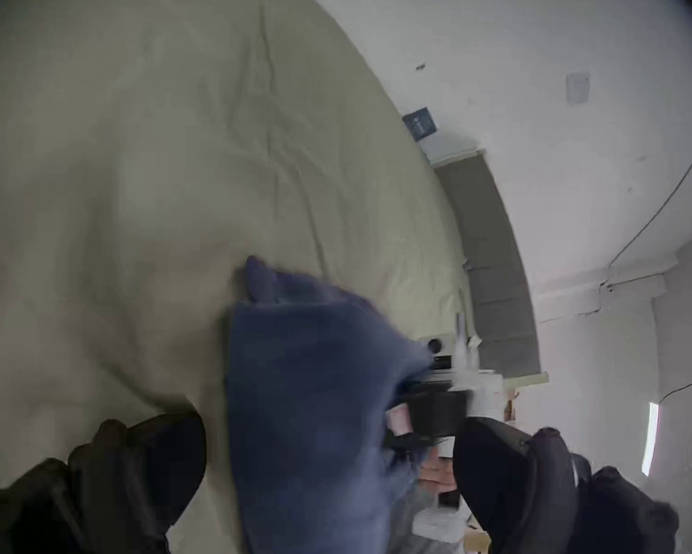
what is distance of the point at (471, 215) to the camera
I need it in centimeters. About 115.1 centimeters
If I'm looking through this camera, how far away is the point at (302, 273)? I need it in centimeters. About 16.1 centimeters
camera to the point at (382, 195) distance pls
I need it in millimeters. About 350 millimeters
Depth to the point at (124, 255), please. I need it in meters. About 0.072 meters
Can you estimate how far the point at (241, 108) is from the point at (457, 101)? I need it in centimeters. About 126.3 centimeters
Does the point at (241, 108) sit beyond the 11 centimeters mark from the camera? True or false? True
